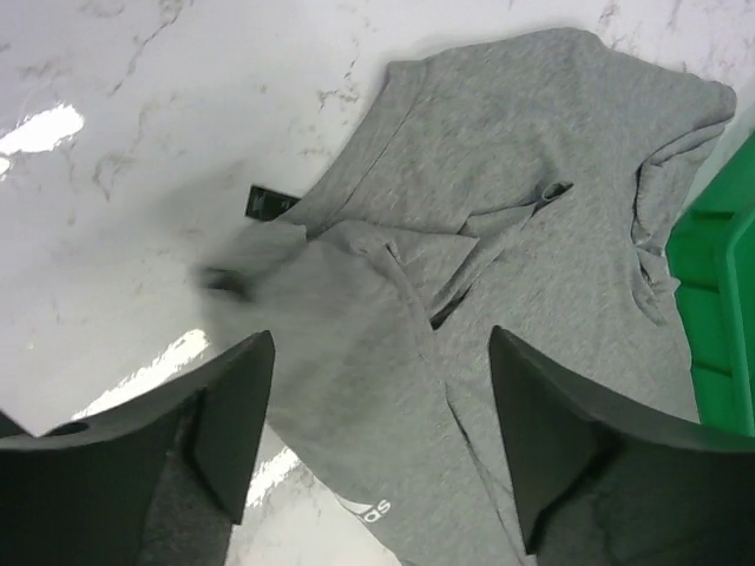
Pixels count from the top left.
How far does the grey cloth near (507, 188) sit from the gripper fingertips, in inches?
8.1
